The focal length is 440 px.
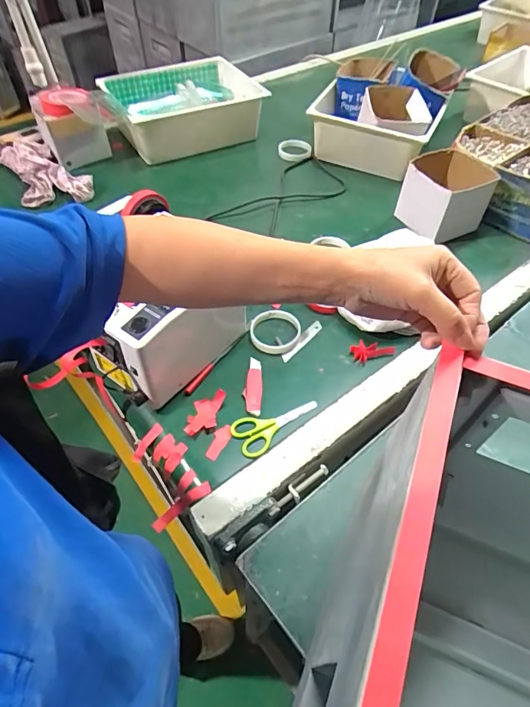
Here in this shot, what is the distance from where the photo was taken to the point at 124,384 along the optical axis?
638 mm

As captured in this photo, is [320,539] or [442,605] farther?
[320,539]

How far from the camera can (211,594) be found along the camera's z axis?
1120 mm

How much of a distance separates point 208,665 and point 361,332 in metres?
0.897

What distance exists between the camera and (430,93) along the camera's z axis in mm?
1031

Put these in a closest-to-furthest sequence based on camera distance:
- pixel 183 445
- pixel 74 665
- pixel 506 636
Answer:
pixel 74 665 < pixel 506 636 < pixel 183 445

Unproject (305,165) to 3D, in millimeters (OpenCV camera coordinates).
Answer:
(101, -473, 1101)

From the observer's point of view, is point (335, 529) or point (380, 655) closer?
point (380, 655)

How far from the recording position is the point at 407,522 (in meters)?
0.244

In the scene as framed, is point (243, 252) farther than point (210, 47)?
No

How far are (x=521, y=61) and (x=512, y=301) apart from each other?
96.1cm

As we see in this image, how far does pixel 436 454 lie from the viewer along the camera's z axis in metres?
0.260

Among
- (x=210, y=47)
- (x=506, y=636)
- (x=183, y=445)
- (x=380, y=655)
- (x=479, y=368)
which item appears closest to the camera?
(x=380, y=655)

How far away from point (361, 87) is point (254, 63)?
1130 millimetres

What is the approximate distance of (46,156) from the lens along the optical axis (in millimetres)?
1018

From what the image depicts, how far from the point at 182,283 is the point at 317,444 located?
1.122 ft

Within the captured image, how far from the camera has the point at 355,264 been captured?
0.309 m

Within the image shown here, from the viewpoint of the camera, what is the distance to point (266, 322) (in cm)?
75.1

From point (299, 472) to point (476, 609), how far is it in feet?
0.801

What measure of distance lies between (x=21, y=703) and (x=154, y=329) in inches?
15.60

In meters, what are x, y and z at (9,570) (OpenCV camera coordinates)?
(-0.123, 0.104, 0.210)

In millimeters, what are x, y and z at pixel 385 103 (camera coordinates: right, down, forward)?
(289, -600, 1050)

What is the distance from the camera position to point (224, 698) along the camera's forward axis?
39.97 inches
